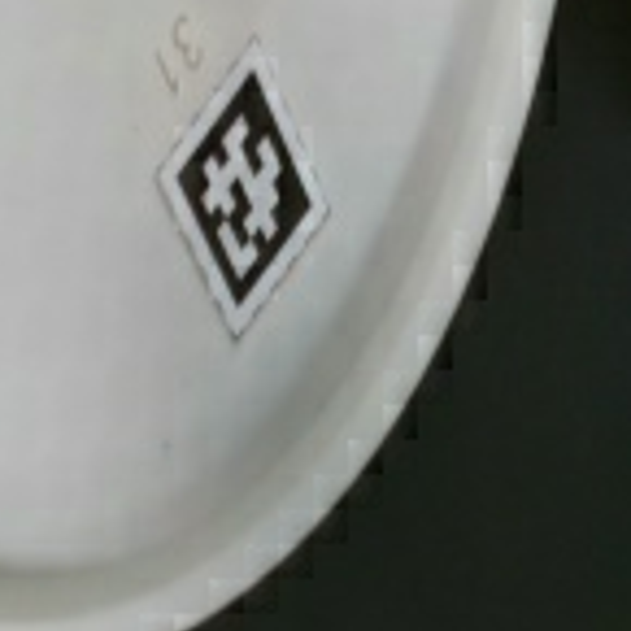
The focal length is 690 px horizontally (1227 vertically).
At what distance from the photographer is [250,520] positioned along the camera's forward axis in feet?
0.501

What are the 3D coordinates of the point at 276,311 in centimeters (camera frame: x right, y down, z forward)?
(-0.8, -0.1, 14.7)

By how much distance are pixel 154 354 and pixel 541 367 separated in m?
0.089

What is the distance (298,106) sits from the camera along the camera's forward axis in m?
0.142

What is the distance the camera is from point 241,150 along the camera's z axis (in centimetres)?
14.1

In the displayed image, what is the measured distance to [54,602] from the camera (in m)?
0.145

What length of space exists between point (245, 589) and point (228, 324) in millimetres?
36

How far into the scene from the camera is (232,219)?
143mm

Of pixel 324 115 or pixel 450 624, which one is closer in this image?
pixel 324 115

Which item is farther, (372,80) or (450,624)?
(450,624)

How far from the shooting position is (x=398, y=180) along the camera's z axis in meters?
0.148

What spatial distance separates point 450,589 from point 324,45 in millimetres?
79

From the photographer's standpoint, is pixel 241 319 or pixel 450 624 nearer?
pixel 241 319

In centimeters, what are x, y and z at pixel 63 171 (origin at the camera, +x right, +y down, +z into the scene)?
(-4.9, -1.6, 13.5)

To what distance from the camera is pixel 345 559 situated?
16.0 centimetres

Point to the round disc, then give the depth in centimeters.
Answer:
(45, 406), 14.1 centimeters

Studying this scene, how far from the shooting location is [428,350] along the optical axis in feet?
0.507

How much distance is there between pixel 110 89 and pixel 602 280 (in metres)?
0.111
